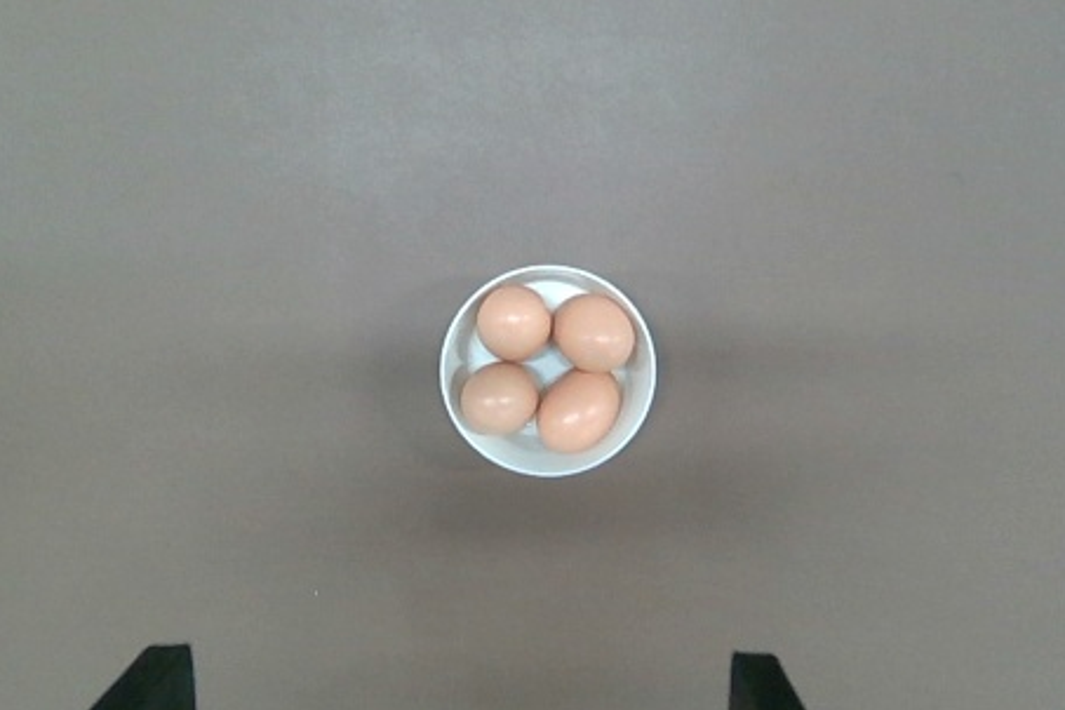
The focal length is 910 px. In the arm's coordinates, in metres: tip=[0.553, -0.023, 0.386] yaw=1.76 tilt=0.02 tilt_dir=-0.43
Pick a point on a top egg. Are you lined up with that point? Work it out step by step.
Top egg: at (511, 318)
Going straight down, the gripper lands at: (511, 364)
Error right in the picture: about 0.001 m
Error up in the picture: about 0.027 m
Picture right, in the arm's axes = (cos(yaw), sin(yaw)) = (cos(1.76), sin(1.76)) = (-0.188, 0.982)
Picture up, in the arm's axes = (-sin(yaw), cos(yaw)) = (-0.982, -0.188)
Move = error right * picture right + error up * picture up = 0.001 * (-0.188, 0.982) + 0.027 * (-0.982, -0.188) = (-0.027, -0.004) m
Goal = tip + move = (0.553, -0.023) + (-0.027, -0.004) = (0.526, -0.027) m
Distance to move = sqrt((-0.027)^2 + (-0.004)^2) = 0.027 m
Lined up (within 0.02 m)? 0.027 >= 0.02, so no
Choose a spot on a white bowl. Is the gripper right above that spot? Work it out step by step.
White bowl: at (520, 452)
Going straight down, the gripper lands at: (511, 364)
Error right in the picture: about 0.005 m
Error up in the picture: about -0.053 m
Picture right, in the arm's axes = (cos(yaw), sin(yaw)) = (cos(1.76), sin(1.76)) = (-0.188, 0.982)
Picture up, in the arm's axes = (-sin(yaw), cos(yaw)) = (-0.982, -0.188)
Move = error right * picture right + error up * picture up = 0.005 * (-0.188, 0.982) + (-0.053) * (-0.982, -0.188) = (0.051, 0.015) m
Goal = tip + move = (0.553, -0.023) + (0.051, 0.015) = (0.604, -0.008) m
Distance to move = sqrt(0.051^2 + 0.015^2) = 0.053 m
Lined up (within 0.02 m)? 0.053 >= 0.02, so no
